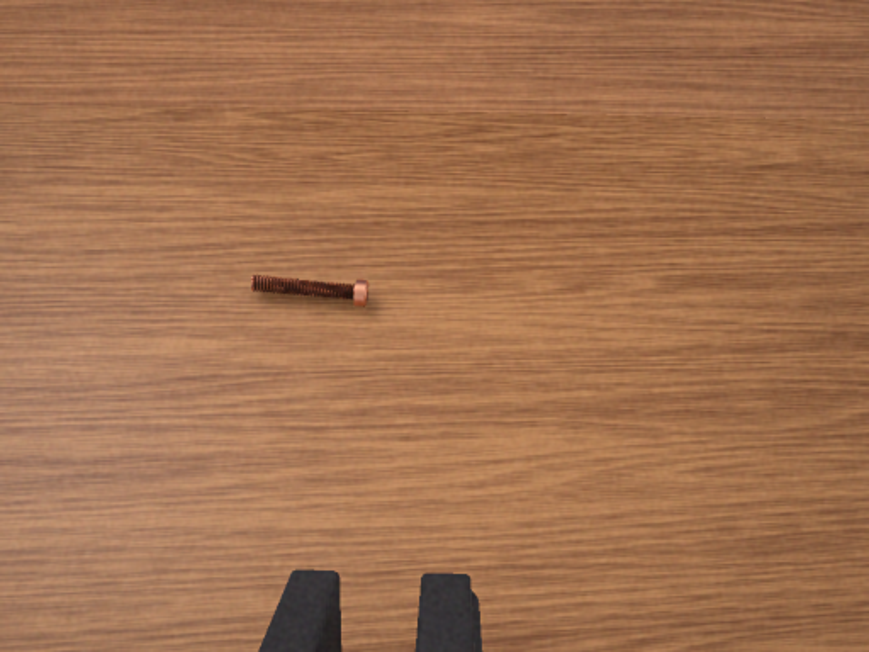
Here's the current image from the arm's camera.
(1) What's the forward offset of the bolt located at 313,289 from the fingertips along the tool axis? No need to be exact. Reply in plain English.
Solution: Approx. 13 centimeters.
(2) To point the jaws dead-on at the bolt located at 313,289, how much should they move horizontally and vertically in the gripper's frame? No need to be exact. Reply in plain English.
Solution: 4 centimeters left and 3 centimeters up to line up with the bolt located at 313,289.
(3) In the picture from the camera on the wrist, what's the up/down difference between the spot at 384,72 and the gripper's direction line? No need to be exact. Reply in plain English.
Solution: You need 12 centimeters up.
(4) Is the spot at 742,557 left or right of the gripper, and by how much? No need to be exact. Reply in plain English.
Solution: Just about 9 centimeters right.
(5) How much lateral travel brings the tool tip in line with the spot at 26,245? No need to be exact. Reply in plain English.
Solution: 14 centimeters left, roughly.
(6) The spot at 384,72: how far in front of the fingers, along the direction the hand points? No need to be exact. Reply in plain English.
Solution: 23 centimeters in the pointing direction.
